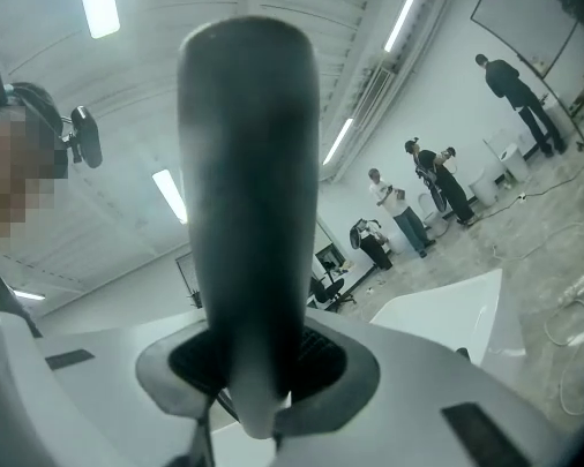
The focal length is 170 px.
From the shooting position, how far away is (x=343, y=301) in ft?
10.381

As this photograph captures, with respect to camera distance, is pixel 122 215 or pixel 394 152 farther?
pixel 394 152

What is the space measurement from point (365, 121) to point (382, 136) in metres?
0.606

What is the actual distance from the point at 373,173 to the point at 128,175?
3514 mm

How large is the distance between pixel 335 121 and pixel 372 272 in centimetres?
317.3

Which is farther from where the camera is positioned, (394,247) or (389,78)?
(394,247)

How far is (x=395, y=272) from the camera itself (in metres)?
2.954

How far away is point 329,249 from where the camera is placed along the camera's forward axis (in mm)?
4088

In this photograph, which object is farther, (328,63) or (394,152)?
(394,152)

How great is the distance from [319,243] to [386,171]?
226.5cm

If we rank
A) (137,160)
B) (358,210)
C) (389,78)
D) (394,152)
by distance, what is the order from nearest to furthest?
(137,160), (389,78), (394,152), (358,210)

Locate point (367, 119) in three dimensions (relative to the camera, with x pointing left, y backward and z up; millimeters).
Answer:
(-1547, -2940, 2178)

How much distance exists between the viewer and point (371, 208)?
14.811ft

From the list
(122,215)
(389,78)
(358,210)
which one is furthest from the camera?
(358,210)

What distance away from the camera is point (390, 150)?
334.0 centimetres

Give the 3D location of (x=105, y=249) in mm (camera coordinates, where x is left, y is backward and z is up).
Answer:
(2874, -1817, -324)

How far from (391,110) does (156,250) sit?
17.423 ft

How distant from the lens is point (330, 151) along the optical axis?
321.4 centimetres

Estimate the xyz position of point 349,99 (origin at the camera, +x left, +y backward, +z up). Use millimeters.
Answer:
(-1080, -2546, 2299)

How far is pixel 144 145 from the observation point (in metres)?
1.208

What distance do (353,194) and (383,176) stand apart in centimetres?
106.0

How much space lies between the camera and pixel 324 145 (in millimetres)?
3118

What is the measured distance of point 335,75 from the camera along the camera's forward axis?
6.285 feet
